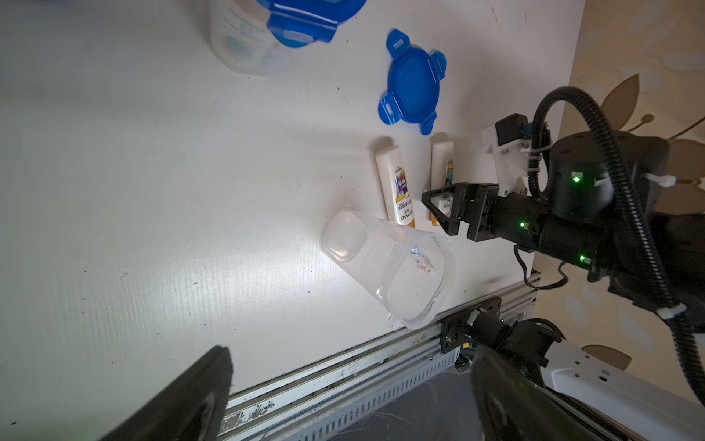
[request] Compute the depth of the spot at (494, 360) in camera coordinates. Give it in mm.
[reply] 83 mm
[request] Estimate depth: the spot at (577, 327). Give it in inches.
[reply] 24.4 in
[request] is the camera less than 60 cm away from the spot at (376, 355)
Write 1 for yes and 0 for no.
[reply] 1
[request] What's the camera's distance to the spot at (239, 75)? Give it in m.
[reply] 0.228 m
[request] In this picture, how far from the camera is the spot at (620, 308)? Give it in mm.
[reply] 553 mm
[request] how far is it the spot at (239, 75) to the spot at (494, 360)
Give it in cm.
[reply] 27.0 cm
